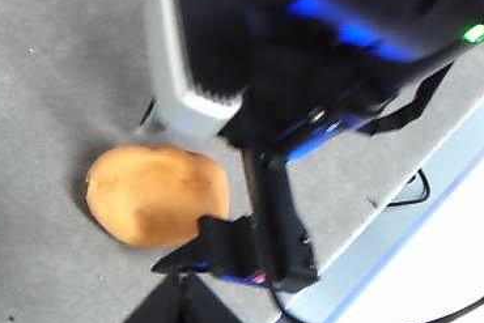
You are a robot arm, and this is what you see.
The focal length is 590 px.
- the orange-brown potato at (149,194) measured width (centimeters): 6.4
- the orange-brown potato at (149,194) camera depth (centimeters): 36.9
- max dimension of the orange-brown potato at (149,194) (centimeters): 9.3
